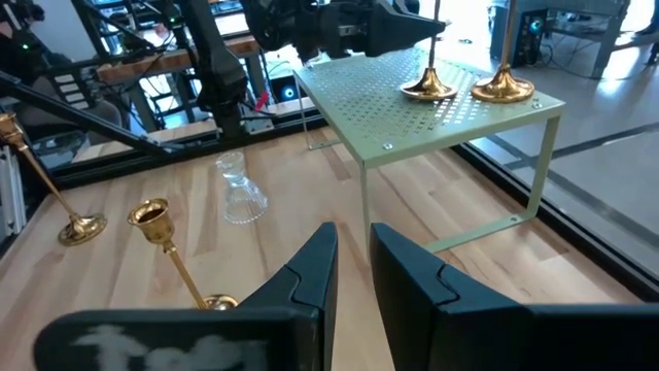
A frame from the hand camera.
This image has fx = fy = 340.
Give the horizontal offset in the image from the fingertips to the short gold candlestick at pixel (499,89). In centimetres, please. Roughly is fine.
From here, 18 centimetres right.
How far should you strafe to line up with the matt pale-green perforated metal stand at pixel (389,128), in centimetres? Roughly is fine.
Estimate: 5 centimetres right.
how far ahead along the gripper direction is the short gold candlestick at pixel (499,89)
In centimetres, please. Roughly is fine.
Estimated 29 centimetres.
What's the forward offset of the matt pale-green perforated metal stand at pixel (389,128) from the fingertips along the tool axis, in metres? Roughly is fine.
0.25 metres from the fingertips.
